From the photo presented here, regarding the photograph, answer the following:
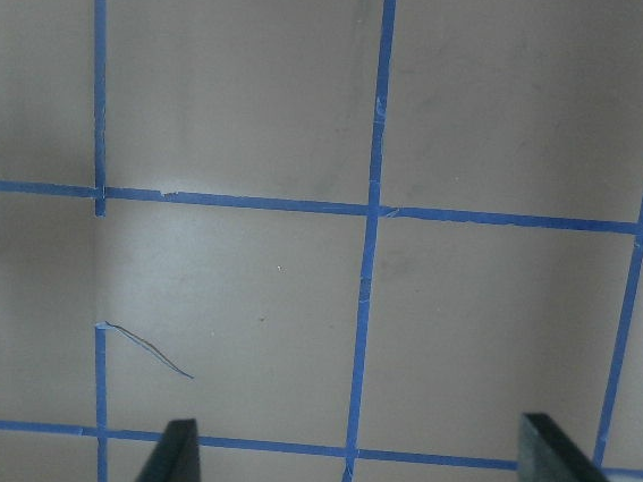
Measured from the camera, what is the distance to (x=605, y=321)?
485 millimetres

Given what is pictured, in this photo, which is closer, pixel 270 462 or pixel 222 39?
pixel 222 39

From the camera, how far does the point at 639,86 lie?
444 mm

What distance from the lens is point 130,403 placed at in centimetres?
51.3

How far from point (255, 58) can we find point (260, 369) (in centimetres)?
28.3

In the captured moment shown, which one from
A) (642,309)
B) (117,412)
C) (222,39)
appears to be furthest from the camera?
(117,412)

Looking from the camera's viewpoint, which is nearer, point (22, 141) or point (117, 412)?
point (22, 141)

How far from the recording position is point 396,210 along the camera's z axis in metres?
0.47

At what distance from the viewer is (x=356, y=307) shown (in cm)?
48.8

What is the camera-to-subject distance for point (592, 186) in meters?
0.46

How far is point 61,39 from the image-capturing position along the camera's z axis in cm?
44.8

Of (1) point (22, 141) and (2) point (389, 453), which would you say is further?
(2) point (389, 453)

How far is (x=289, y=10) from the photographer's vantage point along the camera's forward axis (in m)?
0.44

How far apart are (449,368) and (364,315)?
0.10m

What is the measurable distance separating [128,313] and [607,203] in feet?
1.46

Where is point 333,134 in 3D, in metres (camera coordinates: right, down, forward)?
(0.011, -0.093, 0.457)

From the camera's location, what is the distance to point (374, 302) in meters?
0.49

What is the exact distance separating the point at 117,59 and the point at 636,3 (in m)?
0.44

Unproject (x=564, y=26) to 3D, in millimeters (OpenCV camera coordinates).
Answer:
(201, -177, 436)

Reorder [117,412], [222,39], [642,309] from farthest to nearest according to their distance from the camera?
[117,412], [642,309], [222,39]

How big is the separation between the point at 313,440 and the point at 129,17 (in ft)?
1.38

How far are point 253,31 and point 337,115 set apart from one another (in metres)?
0.10

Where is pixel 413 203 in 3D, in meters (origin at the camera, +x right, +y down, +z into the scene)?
(0.081, -0.033, 0.468)
